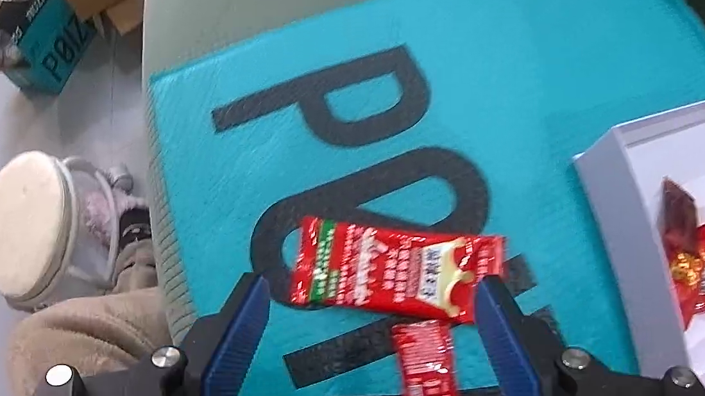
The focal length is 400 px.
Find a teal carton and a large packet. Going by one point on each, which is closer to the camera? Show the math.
Teal carton: pixel (59, 49), depth ≈ 74.8 cm
Large packet: pixel (396, 273), depth ≈ 24.5 cm
Depths: 24.5 < 74.8
Closer: large packet
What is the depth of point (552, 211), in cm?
26.4
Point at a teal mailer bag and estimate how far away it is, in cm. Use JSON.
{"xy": [450, 49], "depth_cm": 32.0}
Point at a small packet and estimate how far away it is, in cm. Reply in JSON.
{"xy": [428, 376], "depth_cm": 22.0}
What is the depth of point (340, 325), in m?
0.239
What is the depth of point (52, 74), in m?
0.756
